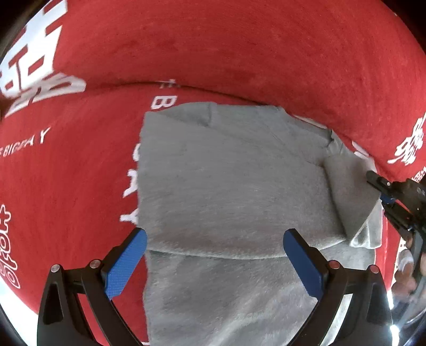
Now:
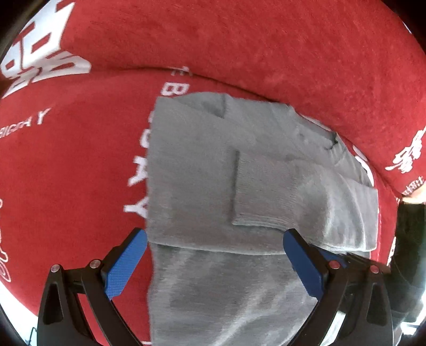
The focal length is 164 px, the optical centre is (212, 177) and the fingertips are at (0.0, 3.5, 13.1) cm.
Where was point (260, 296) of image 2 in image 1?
[253, 300]
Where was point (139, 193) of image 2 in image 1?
[133, 203]
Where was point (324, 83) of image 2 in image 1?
[309, 79]
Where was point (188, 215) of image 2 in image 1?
[176, 223]
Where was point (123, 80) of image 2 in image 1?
[116, 97]
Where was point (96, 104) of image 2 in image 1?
[91, 121]
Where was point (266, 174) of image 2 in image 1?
[256, 178]
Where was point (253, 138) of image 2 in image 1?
[240, 143]
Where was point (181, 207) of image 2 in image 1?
[170, 215]
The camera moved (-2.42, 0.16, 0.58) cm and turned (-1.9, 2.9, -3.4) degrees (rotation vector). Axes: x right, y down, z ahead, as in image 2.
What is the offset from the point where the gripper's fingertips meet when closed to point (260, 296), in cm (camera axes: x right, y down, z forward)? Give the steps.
Same point in image 1: (253, 300)
Lens distortion: too large to triangulate
Estimated depth ≈ 15.2 cm
Right of the camera ≈ 5.8 cm
Down from the camera ≈ 14.4 cm
From the fingertips = (right, down, depth) − fingertips = (5.8, 14.4, 15.2) − (0.0, 3.5, 13.1) = (5.8, 10.9, 2.1) cm
Would closing now pinch that exact spot? no
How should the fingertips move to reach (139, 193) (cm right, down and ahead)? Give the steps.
Same point in image 1: (133, 203)
Lens distortion: too large to triangulate
Estimated depth ≈ 16.2 cm
Right of the camera ≈ -7.7 cm
Down from the camera ≈ 1.8 cm
From the fingertips = (right, down, depth) − fingertips = (-7.7, 1.8, 16.2) − (0.0, 3.5, 13.1) = (-7.7, -1.7, 3.1) cm
Would closing now pinch that exact spot? no
